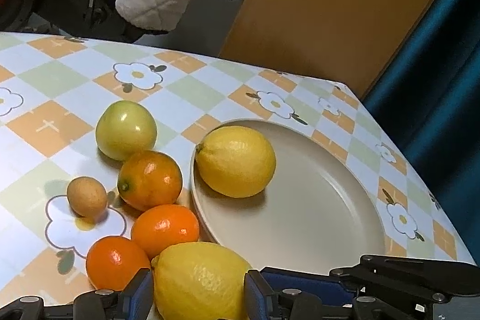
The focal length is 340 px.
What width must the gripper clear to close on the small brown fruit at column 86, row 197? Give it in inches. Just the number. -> 1.1
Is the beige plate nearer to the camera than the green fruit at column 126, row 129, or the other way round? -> green fruit
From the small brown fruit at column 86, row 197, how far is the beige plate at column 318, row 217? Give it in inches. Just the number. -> 8.0
